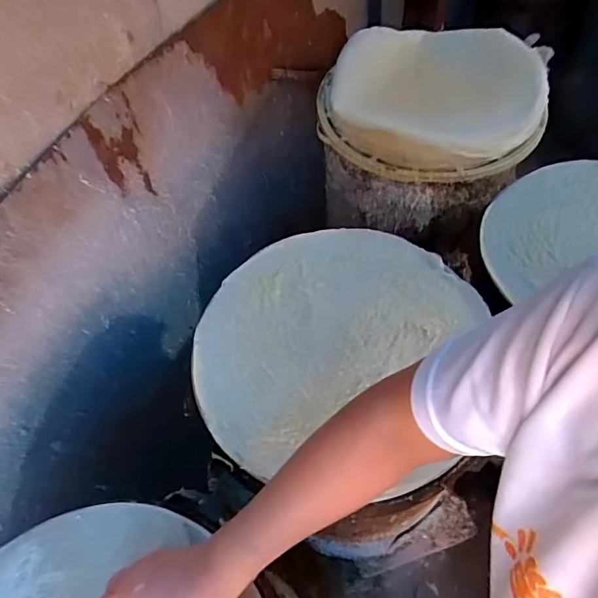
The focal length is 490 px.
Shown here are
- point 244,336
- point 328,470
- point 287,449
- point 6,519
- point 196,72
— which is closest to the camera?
point 328,470

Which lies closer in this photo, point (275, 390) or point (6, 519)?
point (275, 390)

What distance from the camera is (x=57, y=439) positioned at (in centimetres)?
81.5

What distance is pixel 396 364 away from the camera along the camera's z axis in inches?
23.70

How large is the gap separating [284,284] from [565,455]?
1.513ft

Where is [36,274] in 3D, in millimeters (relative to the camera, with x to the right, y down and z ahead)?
(-384, -36, 720)

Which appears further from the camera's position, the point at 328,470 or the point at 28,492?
the point at 28,492

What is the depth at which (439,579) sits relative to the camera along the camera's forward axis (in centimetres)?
122.5

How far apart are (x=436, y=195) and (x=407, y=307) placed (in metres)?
0.28

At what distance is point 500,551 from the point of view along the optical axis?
1.097 ft

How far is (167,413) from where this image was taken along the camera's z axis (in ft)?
3.40

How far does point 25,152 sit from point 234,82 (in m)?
0.49

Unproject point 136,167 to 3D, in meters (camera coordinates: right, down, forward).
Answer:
(-0.286, -0.231, 0.866)

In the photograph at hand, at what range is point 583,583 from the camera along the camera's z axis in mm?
260

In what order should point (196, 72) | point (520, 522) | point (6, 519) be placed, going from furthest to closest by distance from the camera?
point (196, 72) > point (6, 519) > point (520, 522)

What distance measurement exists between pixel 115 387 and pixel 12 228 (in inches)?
14.80

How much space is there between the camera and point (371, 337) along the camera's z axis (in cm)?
62.5

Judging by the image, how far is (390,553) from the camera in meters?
0.93

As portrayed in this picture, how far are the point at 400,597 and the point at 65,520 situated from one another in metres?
0.96

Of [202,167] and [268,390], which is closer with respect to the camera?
[268,390]

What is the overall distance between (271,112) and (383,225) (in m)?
0.41

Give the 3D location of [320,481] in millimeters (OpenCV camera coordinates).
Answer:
(17, 150, 404)

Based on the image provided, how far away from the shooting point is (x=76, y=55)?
72.6 centimetres
